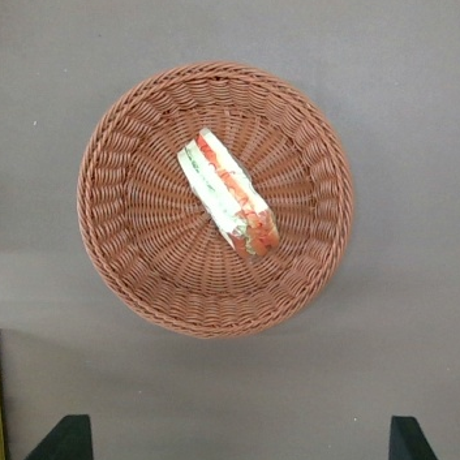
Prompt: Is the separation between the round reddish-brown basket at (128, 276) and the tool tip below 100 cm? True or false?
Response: true

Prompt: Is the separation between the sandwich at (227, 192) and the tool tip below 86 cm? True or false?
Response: true

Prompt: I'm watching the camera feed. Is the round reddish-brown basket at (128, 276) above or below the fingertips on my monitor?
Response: above

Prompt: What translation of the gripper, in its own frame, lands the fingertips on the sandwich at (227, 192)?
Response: 3.9 cm to the left, then 6.5 cm up, then 33.8 cm forward

